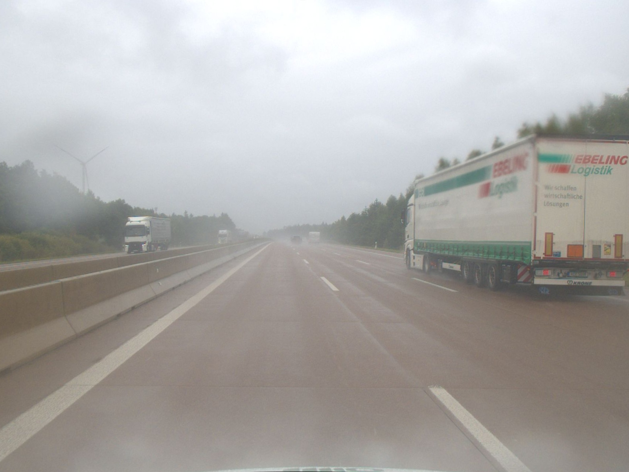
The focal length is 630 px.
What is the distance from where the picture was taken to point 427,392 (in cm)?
634

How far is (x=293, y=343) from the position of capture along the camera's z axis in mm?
9231

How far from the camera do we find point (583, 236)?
513 inches

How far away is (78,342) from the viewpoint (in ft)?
29.2

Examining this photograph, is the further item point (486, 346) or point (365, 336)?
point (365, 336)

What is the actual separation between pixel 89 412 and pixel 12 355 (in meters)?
2.12

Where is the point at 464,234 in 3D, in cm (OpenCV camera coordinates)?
(503, -5, 2147)

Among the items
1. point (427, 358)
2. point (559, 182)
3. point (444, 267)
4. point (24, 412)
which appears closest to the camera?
point (24, 412)

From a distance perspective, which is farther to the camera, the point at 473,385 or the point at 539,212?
the point at 539,212

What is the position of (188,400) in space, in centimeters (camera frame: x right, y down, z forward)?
(-118, 146, 591)

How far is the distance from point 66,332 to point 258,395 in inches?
150

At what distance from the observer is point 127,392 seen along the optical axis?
6.27 m

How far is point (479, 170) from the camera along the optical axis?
2057 cm

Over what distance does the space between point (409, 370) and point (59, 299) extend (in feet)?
15.9

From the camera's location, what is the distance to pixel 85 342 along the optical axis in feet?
29.7

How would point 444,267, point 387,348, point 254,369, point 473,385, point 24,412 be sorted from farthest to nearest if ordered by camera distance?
point 444,267
point 387,348
point 254,369
point 473,385
point 24,412

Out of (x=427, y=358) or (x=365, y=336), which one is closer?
(x=427, y=358)

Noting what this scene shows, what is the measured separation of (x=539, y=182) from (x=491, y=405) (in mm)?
10092

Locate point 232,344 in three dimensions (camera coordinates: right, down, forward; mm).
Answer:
(-1182, 1490, 9097)

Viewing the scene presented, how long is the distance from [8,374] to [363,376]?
152 inches

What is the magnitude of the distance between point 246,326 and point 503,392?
517cm

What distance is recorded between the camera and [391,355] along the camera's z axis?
27.4 feet

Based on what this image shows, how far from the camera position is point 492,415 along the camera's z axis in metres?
5.77
